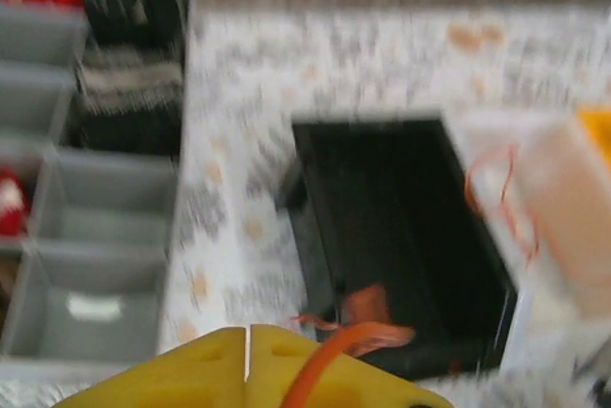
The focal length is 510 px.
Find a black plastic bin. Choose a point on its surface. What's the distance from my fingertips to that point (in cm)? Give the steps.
Where the fingertips would meet: at (246, 351), depth ≈ 9.4 cm
Black plastic bin: at (373, 197), depth ≈ 42.4 cm
Forward = object depth - fingertip depth = 42.4 - 9.4 = 33.0 cm
Right of the fingertips ≈ 11.1 cm
Down from the fingertips ≈ -0.7 cm
Distance = √(forward² + right² + down²) = √(33.0² + 11.1² + (-0.7)²) = 34.8 cm
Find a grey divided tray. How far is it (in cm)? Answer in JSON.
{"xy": [91, 252], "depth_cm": 28.6}
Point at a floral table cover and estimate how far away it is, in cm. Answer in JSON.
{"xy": [265, 68], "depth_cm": 48.7}
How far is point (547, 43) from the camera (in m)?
0.579
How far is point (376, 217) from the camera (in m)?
0.415
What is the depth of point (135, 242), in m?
0.370
